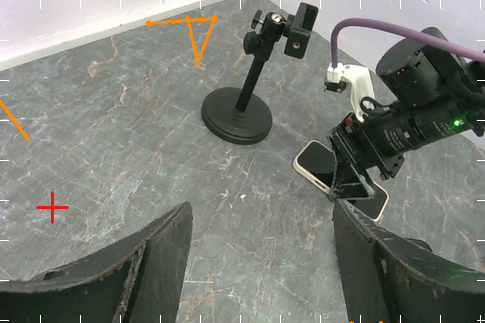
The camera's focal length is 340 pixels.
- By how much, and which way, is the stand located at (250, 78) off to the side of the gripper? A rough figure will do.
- 20 millimetres to the left.
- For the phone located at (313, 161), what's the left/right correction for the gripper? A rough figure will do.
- 75 millimetres to the right.
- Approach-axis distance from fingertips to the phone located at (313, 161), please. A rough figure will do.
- About 264 millimetres.
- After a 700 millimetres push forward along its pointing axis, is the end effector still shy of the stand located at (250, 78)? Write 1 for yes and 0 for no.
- 0
